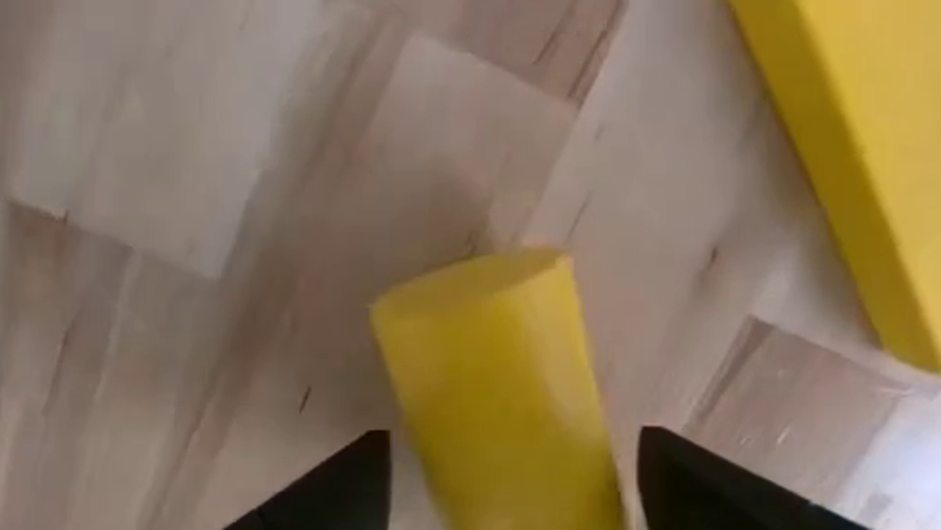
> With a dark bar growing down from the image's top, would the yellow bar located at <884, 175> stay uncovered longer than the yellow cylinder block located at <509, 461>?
no
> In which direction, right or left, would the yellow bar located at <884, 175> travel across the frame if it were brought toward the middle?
left
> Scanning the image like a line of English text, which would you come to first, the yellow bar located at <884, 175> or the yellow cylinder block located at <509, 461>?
the yellow cylinder block
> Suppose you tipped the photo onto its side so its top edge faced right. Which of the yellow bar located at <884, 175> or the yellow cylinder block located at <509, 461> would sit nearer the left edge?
the yellow cylinder block
